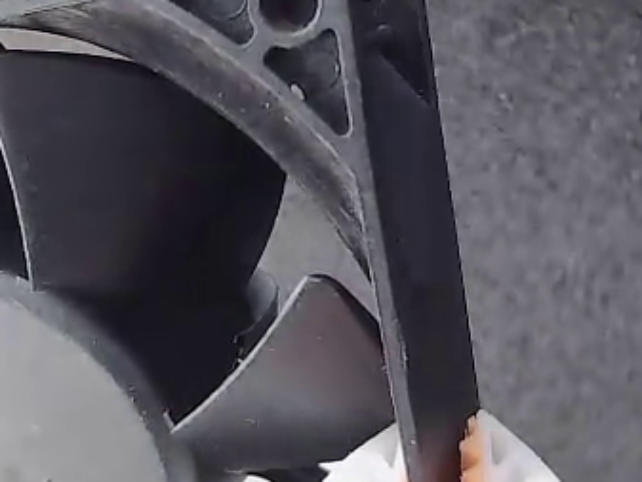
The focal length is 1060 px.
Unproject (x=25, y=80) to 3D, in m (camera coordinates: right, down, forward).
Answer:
(-0.038, -0.020, 0.126)

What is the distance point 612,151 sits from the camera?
0.224 m

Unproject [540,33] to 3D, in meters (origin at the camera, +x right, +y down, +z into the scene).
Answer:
(0.048, -0.046, 0.225)

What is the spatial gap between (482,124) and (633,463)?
90 mm

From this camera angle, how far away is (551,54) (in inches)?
8.87

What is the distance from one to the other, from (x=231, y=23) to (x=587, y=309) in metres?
0.151

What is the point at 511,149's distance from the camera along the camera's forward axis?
237 millimetres

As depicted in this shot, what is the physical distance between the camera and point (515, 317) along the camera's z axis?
249mm

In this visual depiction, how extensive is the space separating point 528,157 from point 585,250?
25 millimetres

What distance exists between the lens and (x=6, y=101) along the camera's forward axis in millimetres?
127

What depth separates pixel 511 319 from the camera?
25.0 cm

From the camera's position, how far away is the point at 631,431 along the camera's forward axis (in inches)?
9.46

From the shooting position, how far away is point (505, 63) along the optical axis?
232mm

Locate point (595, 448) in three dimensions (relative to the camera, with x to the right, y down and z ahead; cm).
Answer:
(6.7, 5.1, 24.7)

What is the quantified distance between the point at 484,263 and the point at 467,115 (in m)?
0.036

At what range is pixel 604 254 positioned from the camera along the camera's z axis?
232mm
